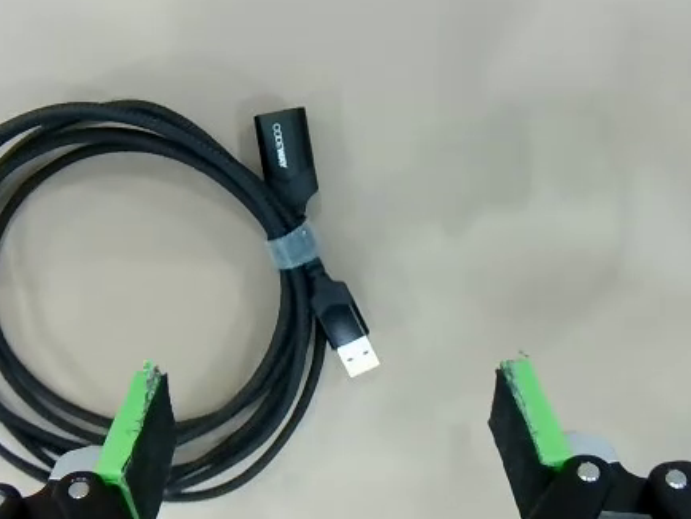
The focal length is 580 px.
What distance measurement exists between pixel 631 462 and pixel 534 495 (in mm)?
188

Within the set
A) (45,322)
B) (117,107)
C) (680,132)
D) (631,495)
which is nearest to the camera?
(631,495)

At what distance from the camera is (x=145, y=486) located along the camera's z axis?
0.384 feet

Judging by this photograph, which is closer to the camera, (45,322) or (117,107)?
(117,107)

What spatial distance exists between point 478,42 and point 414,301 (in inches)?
4.02

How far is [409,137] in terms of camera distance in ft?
0.679

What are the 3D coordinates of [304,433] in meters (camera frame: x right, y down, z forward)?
(-0.016, 0.071, 0.227)

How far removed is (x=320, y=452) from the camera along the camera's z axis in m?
0.229

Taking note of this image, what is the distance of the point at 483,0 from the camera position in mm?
200

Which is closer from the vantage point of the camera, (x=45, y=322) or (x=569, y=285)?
(x=45, y=322)

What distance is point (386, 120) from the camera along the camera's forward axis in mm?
204

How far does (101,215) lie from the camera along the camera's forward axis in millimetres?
196

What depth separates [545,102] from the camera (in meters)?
0.212

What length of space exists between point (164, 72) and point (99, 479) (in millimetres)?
141

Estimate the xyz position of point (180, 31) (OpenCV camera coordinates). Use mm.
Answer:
(-58, -80, 187)

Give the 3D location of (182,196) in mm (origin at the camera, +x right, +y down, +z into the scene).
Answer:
(-58, -22, 199)

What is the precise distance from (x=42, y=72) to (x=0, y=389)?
5.03 inches

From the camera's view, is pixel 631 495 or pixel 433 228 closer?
pixel 631 495

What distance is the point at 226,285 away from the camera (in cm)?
20.9

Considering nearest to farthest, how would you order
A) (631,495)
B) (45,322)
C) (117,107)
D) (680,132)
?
(631,495)
(117,107)
(45,322)
(680,132)

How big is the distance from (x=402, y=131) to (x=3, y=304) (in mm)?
167

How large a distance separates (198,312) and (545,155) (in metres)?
0.147

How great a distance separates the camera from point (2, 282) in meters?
0.195
